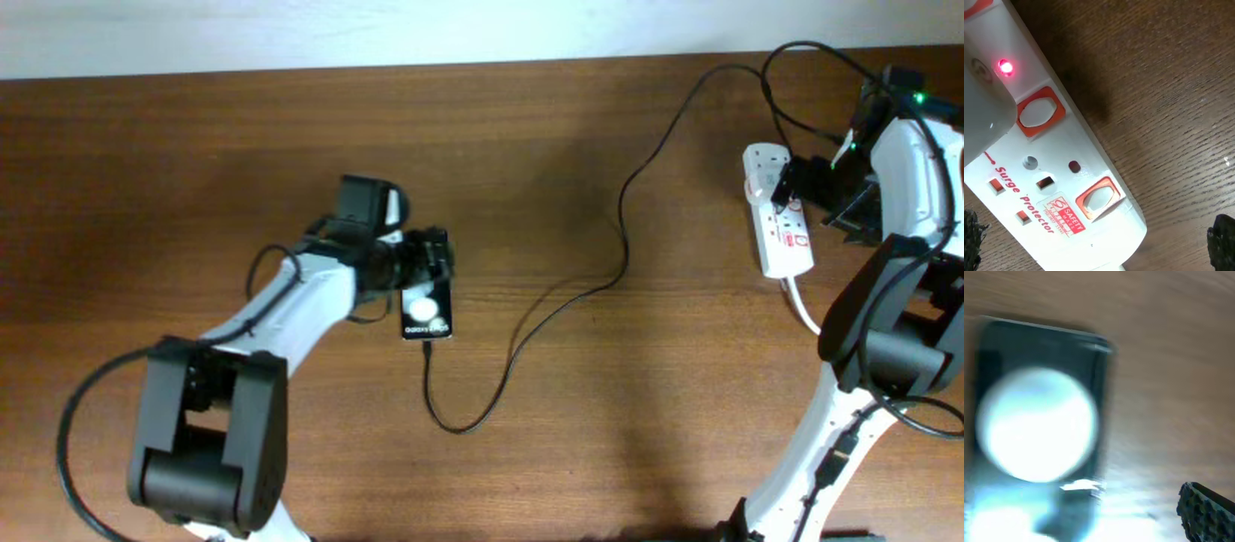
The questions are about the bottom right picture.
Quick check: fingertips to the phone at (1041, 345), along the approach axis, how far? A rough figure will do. 5 centimetres
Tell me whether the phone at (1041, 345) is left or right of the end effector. left
